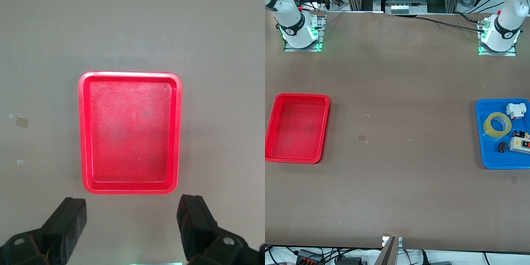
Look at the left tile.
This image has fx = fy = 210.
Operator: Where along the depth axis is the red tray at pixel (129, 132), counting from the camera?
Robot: 59.5 centimeters
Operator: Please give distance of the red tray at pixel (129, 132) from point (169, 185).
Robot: 18.7 centimeters
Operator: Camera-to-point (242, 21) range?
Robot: 53.1 centimeters
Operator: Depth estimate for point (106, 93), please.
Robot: 57.8 centimeters
